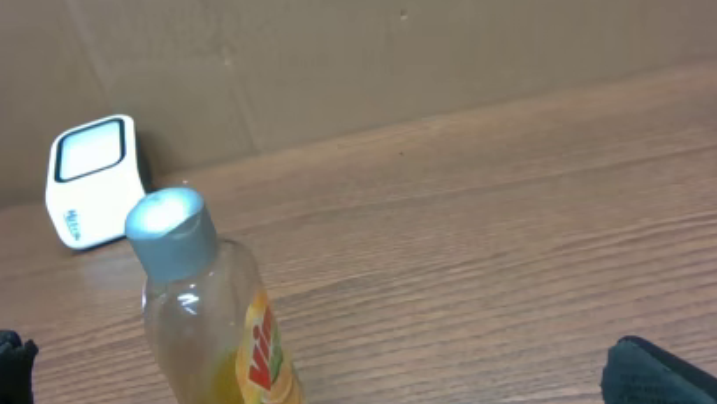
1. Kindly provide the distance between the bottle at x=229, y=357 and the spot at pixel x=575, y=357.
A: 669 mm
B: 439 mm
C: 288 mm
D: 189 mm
D
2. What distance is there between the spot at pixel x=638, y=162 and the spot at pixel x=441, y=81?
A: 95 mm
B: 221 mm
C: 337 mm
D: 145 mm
B
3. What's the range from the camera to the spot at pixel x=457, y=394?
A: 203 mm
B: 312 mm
B
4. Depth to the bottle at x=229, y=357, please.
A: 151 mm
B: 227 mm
B
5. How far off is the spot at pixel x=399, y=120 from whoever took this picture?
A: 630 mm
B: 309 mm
A
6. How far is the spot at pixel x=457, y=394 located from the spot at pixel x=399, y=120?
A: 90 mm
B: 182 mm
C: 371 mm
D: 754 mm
C
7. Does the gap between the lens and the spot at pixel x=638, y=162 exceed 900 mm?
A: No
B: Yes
A
